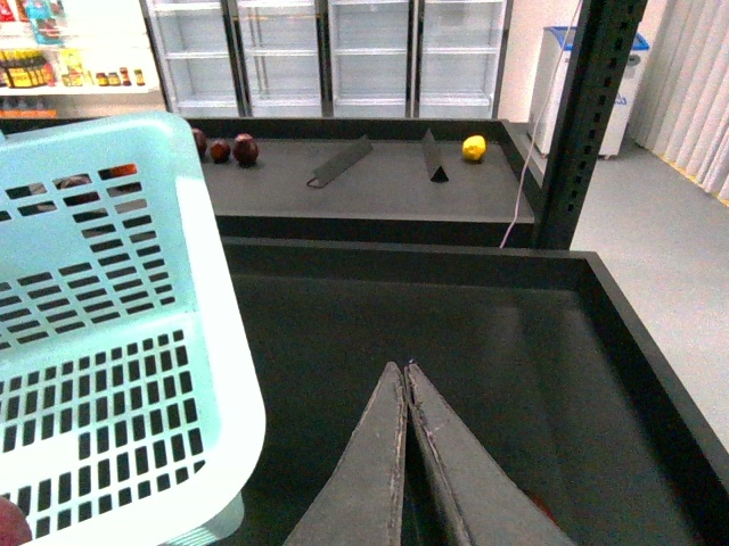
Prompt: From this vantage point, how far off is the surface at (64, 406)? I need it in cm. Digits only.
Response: 35.9

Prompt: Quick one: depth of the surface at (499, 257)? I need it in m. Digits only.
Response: 0.792

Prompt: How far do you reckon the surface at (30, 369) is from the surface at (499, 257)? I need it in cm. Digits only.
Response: 67.2

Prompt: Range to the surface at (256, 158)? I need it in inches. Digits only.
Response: 52.3

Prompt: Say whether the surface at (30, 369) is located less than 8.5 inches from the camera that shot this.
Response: nope

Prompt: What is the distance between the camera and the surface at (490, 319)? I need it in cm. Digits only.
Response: 75.0

